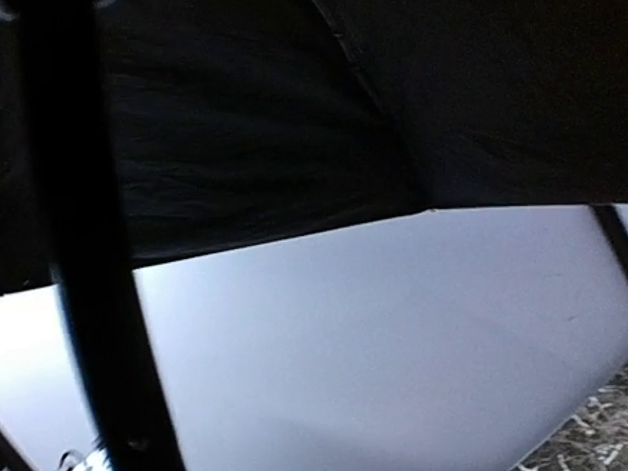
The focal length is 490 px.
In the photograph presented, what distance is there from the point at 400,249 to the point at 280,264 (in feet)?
0.574

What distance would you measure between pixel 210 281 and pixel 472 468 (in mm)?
515

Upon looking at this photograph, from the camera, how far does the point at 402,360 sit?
70.3cm

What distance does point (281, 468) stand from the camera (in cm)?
68.2

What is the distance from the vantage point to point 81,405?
651 mm

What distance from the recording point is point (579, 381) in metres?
0.733

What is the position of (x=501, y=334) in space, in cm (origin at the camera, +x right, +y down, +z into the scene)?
(29.3, 15.2, 72.0)

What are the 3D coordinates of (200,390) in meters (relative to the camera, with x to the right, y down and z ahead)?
(-0.165, 0.223, 0.673)

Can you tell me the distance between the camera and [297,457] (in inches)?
26.95

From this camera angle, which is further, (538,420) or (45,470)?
(538,420)

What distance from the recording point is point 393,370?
701 millimetres

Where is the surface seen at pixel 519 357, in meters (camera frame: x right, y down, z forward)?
(0.330, 0.192, 0.723)

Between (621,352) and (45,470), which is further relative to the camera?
(621,352)

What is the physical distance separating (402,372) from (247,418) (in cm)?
23.9

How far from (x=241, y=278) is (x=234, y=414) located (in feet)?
0.659

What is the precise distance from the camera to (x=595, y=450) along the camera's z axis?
573 millimetres

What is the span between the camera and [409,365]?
70.4 cm

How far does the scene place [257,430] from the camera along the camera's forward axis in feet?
2.230

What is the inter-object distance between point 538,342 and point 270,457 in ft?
1.515

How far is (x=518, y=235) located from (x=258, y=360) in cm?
44.0
